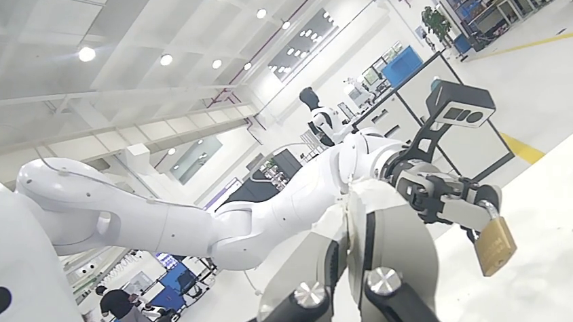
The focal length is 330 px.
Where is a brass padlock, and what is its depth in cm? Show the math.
Pixel: (495, 245)
Endpoints: (474, 242), (509, 231)
Apparent span = √((509 - 474)² + (242 - 231)²) = 37 px
Real span ≈ 3.3 cm
Distance from the camera = focal length · real span / apparent span = 330 · 3.3 / 37 = 29.4 cm
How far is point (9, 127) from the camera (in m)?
4.20
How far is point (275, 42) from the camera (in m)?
6.47
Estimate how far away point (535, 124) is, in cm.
239.5
